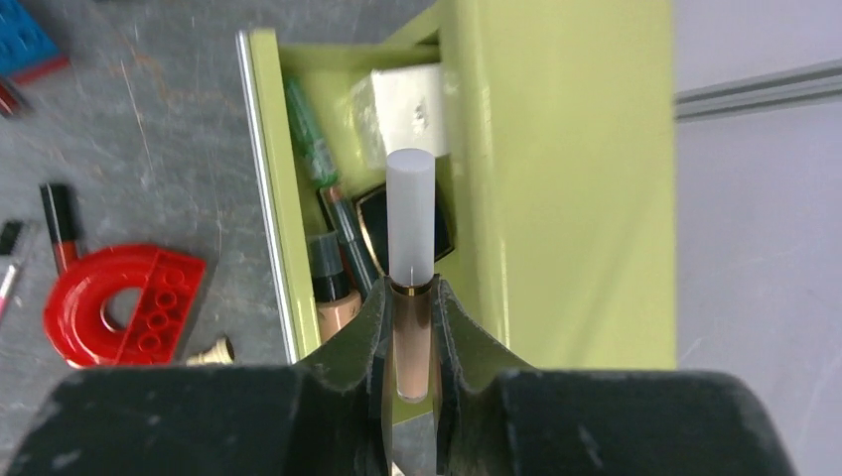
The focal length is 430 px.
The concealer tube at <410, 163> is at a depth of 11 centimetres.
